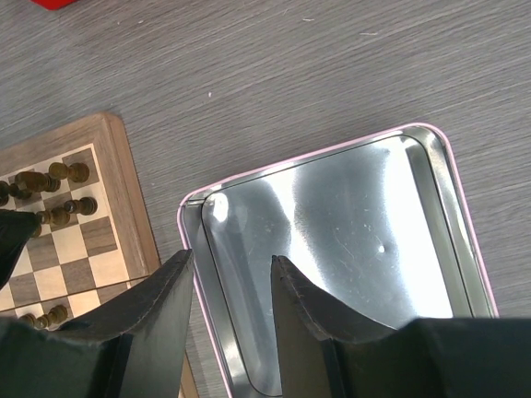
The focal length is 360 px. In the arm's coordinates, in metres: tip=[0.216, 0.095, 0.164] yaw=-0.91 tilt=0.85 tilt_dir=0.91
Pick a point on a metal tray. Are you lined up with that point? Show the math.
Metal tray: at (368, 214)
Spot straight below the gripper: (285, 230)
Gap right in the image: about 0.063 m
Gap up in the image: about 0.014 m
Image right, in the arm's axes = (cos(yaw), sin(yaw)) = (cos(-0.91), sin(-0.91)) = (0.614, -0.790)
Image up, in the arm's axes = (-sin(yaw), cos(yaw)) = (0.790, 0.614)
Move = gap right * image right + gap up * image up = 0.063 * (0.614, -0.790) + 0.014 * (0.790, 0.614) = (0.050, -0.041) m
New position = tip + move = (0.216, 0.095) + (0.050, -0.041) = (0.266, 0.054) m
Length of the move = sqrt(0.050^2 + (-0.041)^2) = 0.065 m
Lined up (within 0.02 m)? 0.065 >= 0.02, so no
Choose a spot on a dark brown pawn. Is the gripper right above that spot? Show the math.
Dark brown pawn: at (76, 172)
Spot straight below the gripper: (285, 230)
Gap right in the image: about -0.168 m
Gap up in the image: about 0.047 m
Image right, in the arm's axes = (cos(yaw), sin(yaw)) = (cos(-0.91), sin(-0.91)) = (0.614, -0.790)
Image up, in the arm's axes = (-sin(yaw), cos(yaw)) = (0.790, 0.614)
Move = gap right * image right + gap up * image up = -0.168 * (0.614, -0.790) + 0.047 * (0.790, 0.614) = (-0.066, 0.162) m
New position = tip + move = (0.216, 0.095) + (-0.066, 0.162) = (0.150, 0.257) m
Length of the move = sqrt((-0.066)^2 + 0.162^2) = 0.175 m
Lined up (within 0.02 m)? 0.175 >= 0.02, so no
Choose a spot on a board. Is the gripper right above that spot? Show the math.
Board: at (85, 261)
Spot straight below the gripper: (285, 230)
Gap right in the image: about -0.170 m
Gap up in the image: about -0.029 m
Image right, in the arm's axes = (cos(yaw), sin(yaw)) = (cos(-0.91), sin(-0.91)) = (0.614, -0.790)
Image up, in the arm's axes = (-sin(yaw), cos(yaw)) = (0.790, 0.614)
Move = gap right * image right + gap up * image up = -0.170 * (0.614, -0.790) + (-0.029) * (0.790, 0.614) = (-0.127, 0.116) m
New position = tip + move = (0.216, 0.095) + (-0.127, 0.116) = (0.089, 0.211) m
Length of the move = sqrt((-0.127)^2 + 0.116^2) = 0.172 m
Lined up (within 0.02 m)? 0.172 >= 0.02, so no
